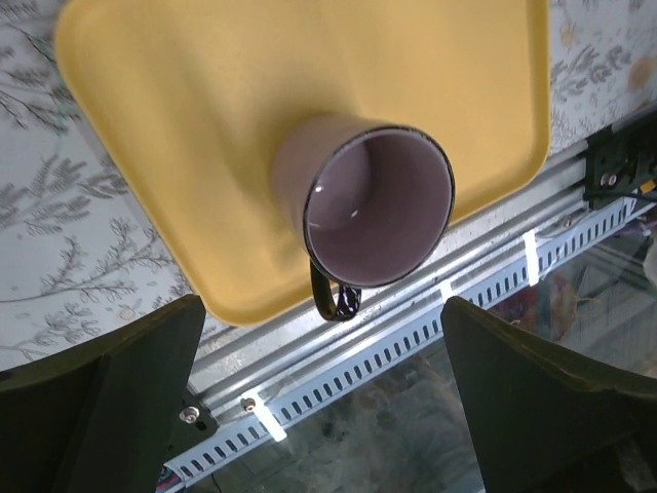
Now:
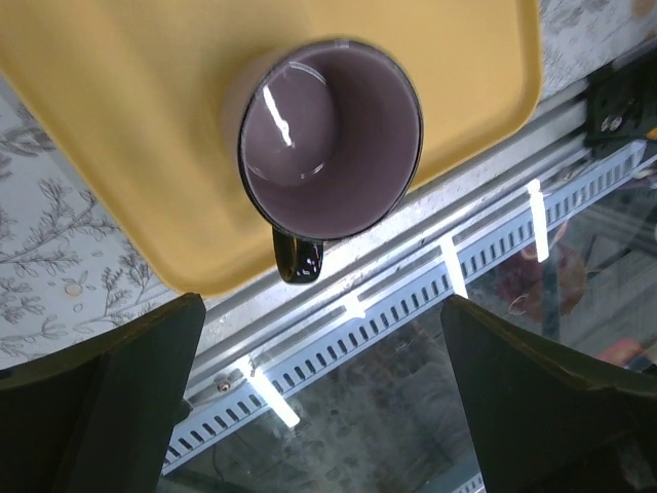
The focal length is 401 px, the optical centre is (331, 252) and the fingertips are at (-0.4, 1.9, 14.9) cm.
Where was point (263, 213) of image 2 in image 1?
[318, 265]
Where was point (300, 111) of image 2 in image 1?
[341, 167]
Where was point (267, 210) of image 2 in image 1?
[320, 260]
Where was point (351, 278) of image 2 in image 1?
[371, 311]
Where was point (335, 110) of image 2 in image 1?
[370, 166]
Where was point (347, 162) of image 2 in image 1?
[380, 213]
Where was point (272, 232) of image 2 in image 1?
[311, 272]
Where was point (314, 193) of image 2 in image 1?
[351, 240]
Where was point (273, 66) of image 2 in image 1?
[340, 146]
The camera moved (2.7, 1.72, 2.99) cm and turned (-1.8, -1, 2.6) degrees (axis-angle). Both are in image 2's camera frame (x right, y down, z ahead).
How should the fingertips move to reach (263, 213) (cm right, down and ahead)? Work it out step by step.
Same point in image 1: (318, 265)
Lens distortion: small
Without the rotation = (318, 265) rotated by (1.8, 1, -2.6) degrees = (325, 253)
Shift in x = 325 - 263 = 62 px
Pixels from centre = 325 - 331 = -6 px
Depth = (focal length · move right - pixels from centre · move ahead) / shift = (401 · 2.7 - (-6) · 2.99) / 62 = (1082.7 - (-17.94)) / 62 = 1100.64 / 62 = 17.8 cm
Right of the camera = (x - centre x) · depth / focal length = (263 - 331) · 17.8 / 401 = -3.0 cm
Down from the camera = (y - centre y) · depth / focal length = (213 - 252) · 17.8 / 401 = -1.7 cm
From the fingertips = (right, down, depth) - fingertips = (-3.0, -1.7, 17.8) - (-0.4, 1.9, 14.9) = (-2.6, -3.6, 2.9) cm
Between the fingers? no
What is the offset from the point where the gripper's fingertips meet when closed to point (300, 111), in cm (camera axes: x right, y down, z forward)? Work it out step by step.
Same point in image 1: (341, 167)
Lens distortion: small
Without the rotation = (341, 167) rotated by (1.8, 1, -2.6) degrees = (344, 153)
Shift in x = 344 - 300 = 44 px
Pixels from centre = 344 - 331 = 13 px
Depth = (focal length · move right - pixels from centre · move ahead) / shift = (401 · 2.7 - 13 · 2.99) / 44 = (1082.7 - 38.87) / 44 = 1043.83 / 44 = 23.7 cm
Right of the camera = (x - centre x) · depth / focal length = (300 - 331) · 23.7 / 401 = -1.8 cm
Down from the camera = (y - centre y) · depth / focal length = (111 - 252) · 23.7 / 401 = -8.3 cm
From the fingertips = (right, down, depth) - fingertips = (-1.8, -8.3, 23.7) - (-0.4, 1.9, 14.9) = (-1.4, -10.2, 8.8) cm
Between the fingers? no
